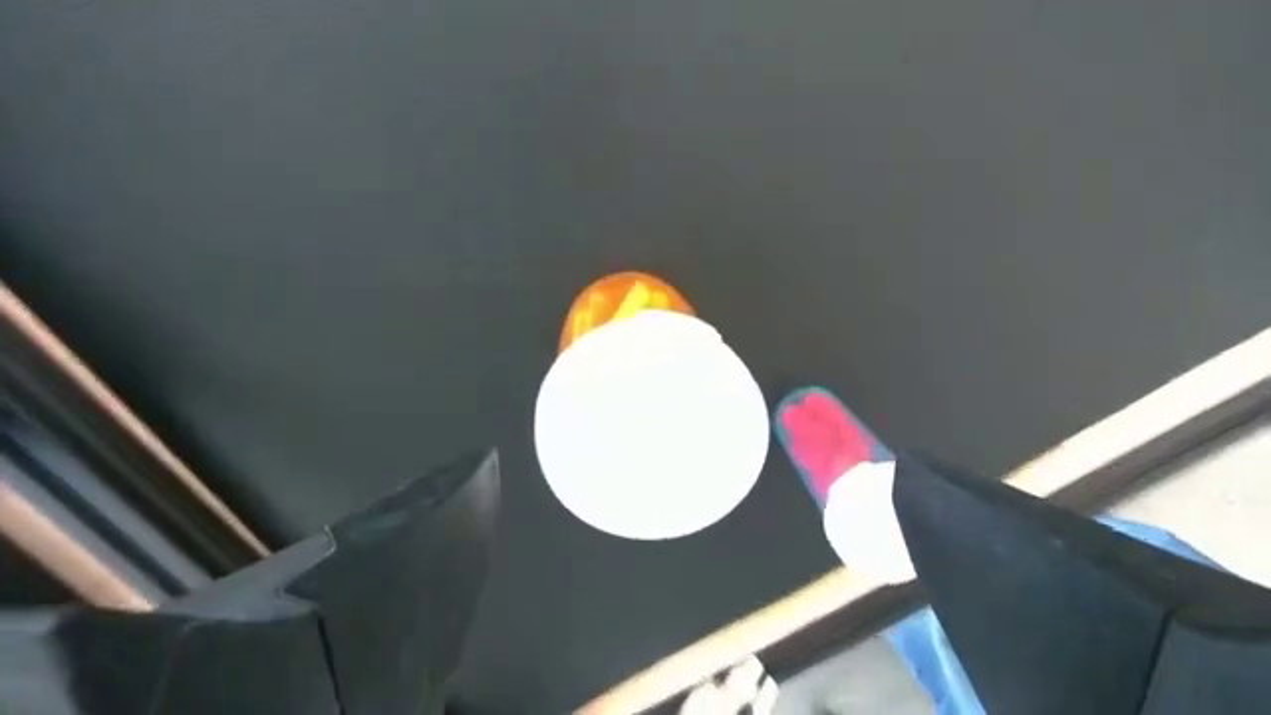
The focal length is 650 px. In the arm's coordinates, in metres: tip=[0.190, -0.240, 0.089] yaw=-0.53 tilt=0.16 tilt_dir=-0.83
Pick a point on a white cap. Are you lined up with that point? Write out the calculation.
White cap: pixel (650, 422)
Spot straight below the gripper: (669, 404)
Gap right in the image ≈ -0.005 m
Gap up in the image ≈ -0.004 m
Image right, in the arm's axes = (cos(yaw), sin(yaw)) = (cos(-0.53), sin(-0.53)) = (0.863, -0.506)
Image up, in the arm's axes = (-sin(yaw), cos(yaw)) = (0.506, 0.863)
Move = gap right × image right + gap up × image up = -0.005 × (0.863, -0.506) + (-0.004) × (0.506, 0.863) = (-0.006, -0.001) m
Target = tip + move = (0.190, -0.240) + (-0.006, -0.001) = (0.184, -0.241) m
Distance to move = √((-0.006)² + (-0.001)²) = 0.006 m
Lined up (within 0.02 m)? 0.006 < 0.02, so yes
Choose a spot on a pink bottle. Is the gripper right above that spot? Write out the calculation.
Pink bottle: pixel (825, 461)
Spot straight below the gripper: (669, 404)
Gap right in the image ≈ 0.042 m
Gap up in the image ≈ -0.025 m
Image right, in the arm's axes = (cos(yaw), sin(yaw)) = (cos(-0.53), sin(-0.53)) = (0.863, -0.506)
Image up, in the arm's axes = (-sin(yaw), cos(yaw)) = (0.506, 0.863)
Move = gap right × image right + gap up × image up = 0.042 × (0.863, -0.506) + (-0.025) × (0.506, 0.863) = (0.024, -0.043) m
Target = tip + move = (0.190, -0.240) + (0.024, -0.043) = (0.214, -0.283) m
Distance to move = √(0.024² + (-0.043)²) = 0.049 m
Lined up (within 0.02 m)? 0.049 ≥ 0.02, so no
